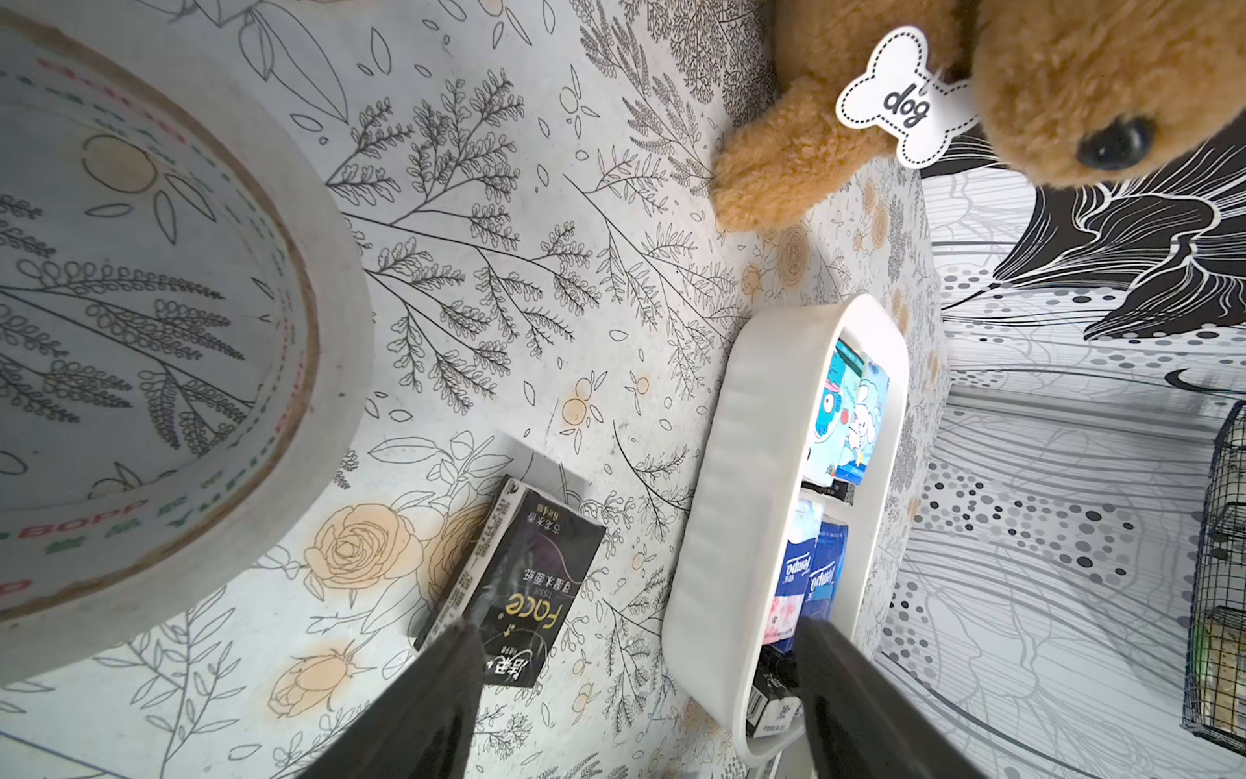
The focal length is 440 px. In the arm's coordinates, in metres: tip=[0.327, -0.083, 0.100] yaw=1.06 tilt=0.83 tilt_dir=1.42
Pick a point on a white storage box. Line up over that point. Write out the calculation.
White storage box: at (785, 345)
Spot straight below the gripper: (448, 505)
Gap right in the picture ≈ 0.164 m
Gap up in the picture ≈ 0.044 m
Picture right, in the arm's axes = (cos(yaw), sin(yaw)) = (cos(1.06), sin(1.06)) = (0.489, 0.872)
Picture up, in the arm's axes = (-sin(yaw), cos(yaw)) = (-0.872, 0.489)
Move = gap right × picture right + gap up × picture up = 0.164 × (0.489, 0.872) + 0.044 × (-0.872, 0.489) = (0.042, 0.165) m
Goal = tip + move = (0.327, -0.083) + (0.042, 0.165) = (0.369, 0.082) m
Distance to move = √(0.042² + 0.165²) = 0.170 m
Already lined up (within 0.02 m)? 0.170 ≥ 0.02, so no
